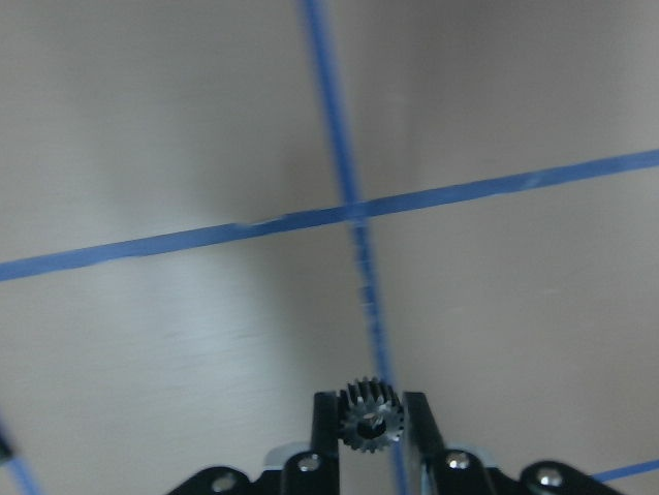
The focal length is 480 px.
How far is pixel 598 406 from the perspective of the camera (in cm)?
33.0

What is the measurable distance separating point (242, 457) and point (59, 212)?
0.611 ft

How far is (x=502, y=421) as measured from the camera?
1.066ft

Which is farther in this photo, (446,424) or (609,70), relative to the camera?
(446,424)

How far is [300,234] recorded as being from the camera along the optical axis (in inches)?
10.41

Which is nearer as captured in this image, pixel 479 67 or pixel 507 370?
pixel 479 67

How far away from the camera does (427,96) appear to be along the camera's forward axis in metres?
0.25

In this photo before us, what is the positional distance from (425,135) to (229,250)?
12.2 cm

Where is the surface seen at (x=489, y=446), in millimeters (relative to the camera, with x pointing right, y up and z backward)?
(111, -139, -332)

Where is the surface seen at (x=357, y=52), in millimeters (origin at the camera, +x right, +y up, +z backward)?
(14, 96, -237)

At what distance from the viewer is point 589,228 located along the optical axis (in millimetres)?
283

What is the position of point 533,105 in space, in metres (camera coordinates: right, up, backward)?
(0.109, 0.075, -0.255)

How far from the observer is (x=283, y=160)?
0.25m

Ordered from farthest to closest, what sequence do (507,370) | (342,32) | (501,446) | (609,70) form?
(501,446) → (507,370) → (609,70) → (342,32)

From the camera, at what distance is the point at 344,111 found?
0.24 m

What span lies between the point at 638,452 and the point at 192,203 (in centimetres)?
36.1

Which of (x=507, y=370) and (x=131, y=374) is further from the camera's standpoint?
(x=507, y=370)

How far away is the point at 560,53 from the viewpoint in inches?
9.73

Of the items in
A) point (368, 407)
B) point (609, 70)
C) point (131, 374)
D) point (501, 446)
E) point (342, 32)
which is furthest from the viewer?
point (501, 446)

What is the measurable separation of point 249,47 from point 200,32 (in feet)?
0.08

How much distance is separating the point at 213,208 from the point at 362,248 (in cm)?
8.5

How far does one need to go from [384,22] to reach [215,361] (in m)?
0.21

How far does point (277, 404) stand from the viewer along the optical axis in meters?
0.30
